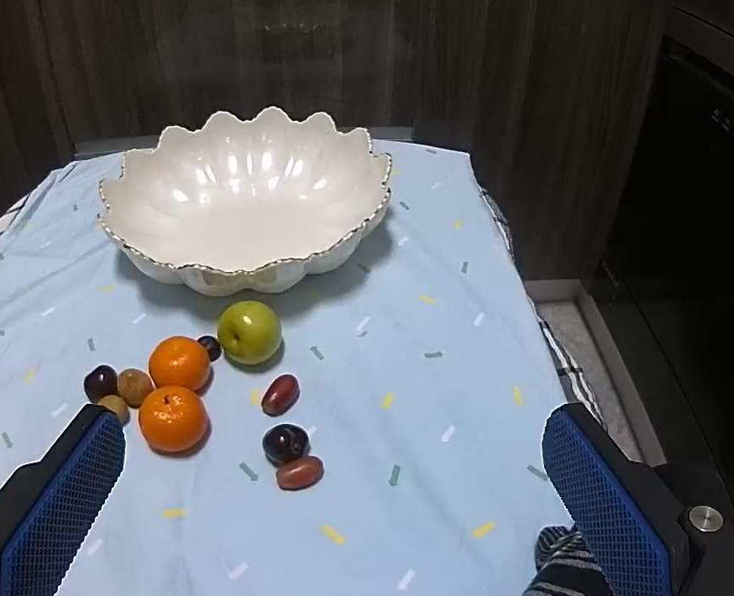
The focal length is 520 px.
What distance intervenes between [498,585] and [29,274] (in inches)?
19.27

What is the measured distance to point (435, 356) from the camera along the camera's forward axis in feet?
1.31

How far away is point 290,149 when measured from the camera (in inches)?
22.45

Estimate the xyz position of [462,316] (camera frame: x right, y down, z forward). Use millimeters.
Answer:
(80, 16, 429)

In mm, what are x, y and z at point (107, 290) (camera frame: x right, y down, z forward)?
(-241, -4, 441)

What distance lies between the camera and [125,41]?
65.6cm

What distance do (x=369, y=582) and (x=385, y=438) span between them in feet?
0.34

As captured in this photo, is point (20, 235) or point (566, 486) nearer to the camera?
point (566, 486)

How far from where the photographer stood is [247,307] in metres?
0.38

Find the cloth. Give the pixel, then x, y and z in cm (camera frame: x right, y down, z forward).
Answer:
(242, 554), at (-7.2, 15.5, 27.9)

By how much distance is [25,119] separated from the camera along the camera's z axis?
717 mm

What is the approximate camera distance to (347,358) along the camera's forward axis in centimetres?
39.9

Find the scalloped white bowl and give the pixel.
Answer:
(166, 260)

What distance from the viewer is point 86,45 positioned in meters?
0.65

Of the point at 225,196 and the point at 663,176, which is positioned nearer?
the point at 225,196

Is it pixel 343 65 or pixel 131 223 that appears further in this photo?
pixel 343 65

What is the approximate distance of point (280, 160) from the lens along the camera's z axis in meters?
0.57

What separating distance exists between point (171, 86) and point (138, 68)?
6.2cm

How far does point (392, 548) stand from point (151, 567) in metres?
0.15

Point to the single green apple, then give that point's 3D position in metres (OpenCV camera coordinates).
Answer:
(248, 333), at (-0.086, 0.026, 0.369)
